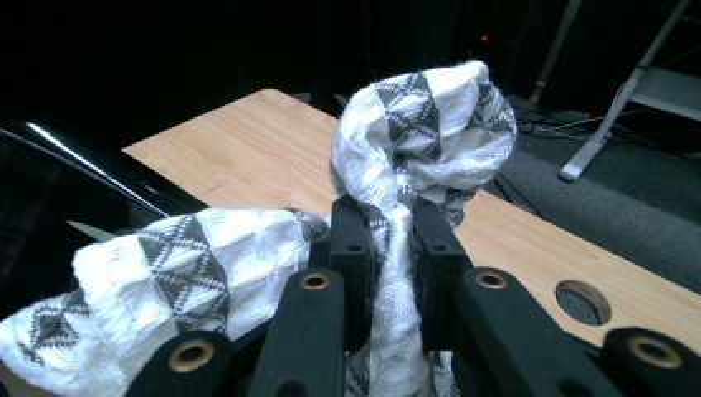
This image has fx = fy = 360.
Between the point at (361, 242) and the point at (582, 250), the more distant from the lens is the point at (582, 250).
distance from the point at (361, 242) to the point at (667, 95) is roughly 1.92 meters
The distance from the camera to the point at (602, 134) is 1.63 meters.
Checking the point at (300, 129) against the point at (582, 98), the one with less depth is the point at (300, 129).
